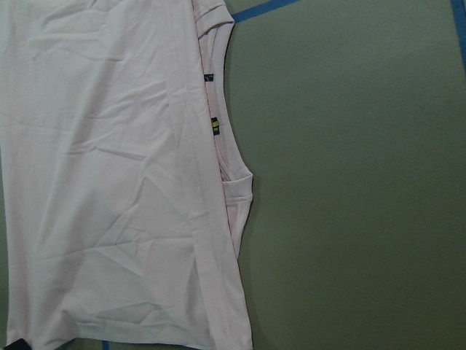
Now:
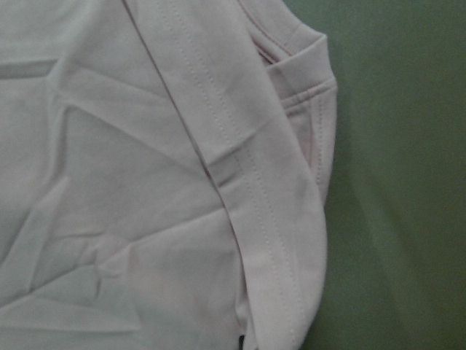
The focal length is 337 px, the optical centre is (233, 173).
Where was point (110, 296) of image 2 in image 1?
[141, 258]
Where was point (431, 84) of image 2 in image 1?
[295, 211]
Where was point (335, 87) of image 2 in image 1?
[250, 199]
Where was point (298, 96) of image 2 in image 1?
[234, 198]
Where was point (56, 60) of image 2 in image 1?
[146, 156]
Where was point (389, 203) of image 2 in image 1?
[262, 260]
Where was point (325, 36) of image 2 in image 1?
[251, 174]
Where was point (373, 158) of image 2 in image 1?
[260, 237]
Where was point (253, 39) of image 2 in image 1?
[222, 167]
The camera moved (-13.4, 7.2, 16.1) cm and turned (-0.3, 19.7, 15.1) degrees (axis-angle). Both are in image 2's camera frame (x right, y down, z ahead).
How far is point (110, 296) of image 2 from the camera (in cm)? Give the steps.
Same point in image 1: (141, 258)
Lens distortion: small
With the camera's turn undone = (141, 258) rotated by (0.3, -19.7, -15.1) degrees = (31, 311)
Parallax in x = 31 - 110 = -79 px
Pixels from centre = 31 - 233 = -202 px
Depth = (focal length * move right - pixels from centre * move ahead) / parallax = (337 * (-13.4) - (-202) * 16.1) / (-79) = (-4515.8 - (-3252.2)) / (-79) = -1263.6 / (-79) = 16.0 cm
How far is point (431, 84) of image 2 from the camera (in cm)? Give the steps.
Same point in image 1: (295, 211)
Lens distortion: small
With the camera's turn undone = (295, 211) rotated by (0.3, -19.7, -15.1) degrees = (187, 207)
Parallax in x = 187 - 431 = -244 px
Pixels from centre = 187 - 233 = -46 px
Depth = (focal length * move right - pixels from centre * move ahead) / parallax = (337 * (-13.4) - (-46) * 16.1) / (-244) = (-4515.8 - (-740.6)) / (-244) = -3775.2 / (-244) = 15.5 cm
